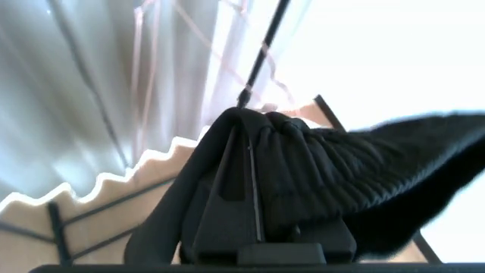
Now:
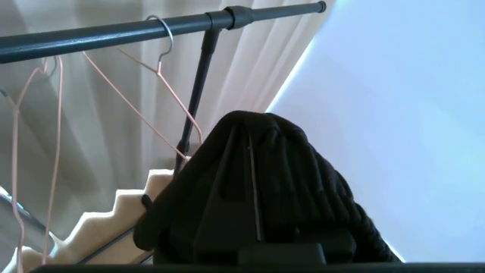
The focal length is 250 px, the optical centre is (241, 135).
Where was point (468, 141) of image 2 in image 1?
out of view
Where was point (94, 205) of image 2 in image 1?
[155, 146]
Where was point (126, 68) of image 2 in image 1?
[204, 17]
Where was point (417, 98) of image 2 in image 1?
out of view
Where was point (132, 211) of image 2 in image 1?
[185, 158]
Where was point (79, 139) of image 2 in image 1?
[155, 79]
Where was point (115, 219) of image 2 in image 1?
[171, 162]
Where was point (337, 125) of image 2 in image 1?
[399, 109]
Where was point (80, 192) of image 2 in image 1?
[147, 130]
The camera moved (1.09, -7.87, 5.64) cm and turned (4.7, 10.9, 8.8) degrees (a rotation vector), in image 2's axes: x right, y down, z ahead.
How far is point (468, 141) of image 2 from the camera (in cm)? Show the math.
Match in image 1: out of view, so can't triangulate
Depth ≈ 105.8 cm
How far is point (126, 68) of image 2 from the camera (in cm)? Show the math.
Match in image 1: (204, 17)
Lens distortion: small
With the camera's turn undone = (204, 17) rotated by (-4.7, -10.9, -8.8) degrees = (139, 46)
Parallax in y = 46 - 68 = -22 px
Pixels from centre = 46 - 135 = -89 px
Depth = (focal length · move down - pixels from centre · move ahead) / parallax = (250 · (-7.87) - (-89) · 5.64) / (-22) = (-1967.5 - (-501.96)) / (-22) = -1465.54 / (-22) = 66.6 cm
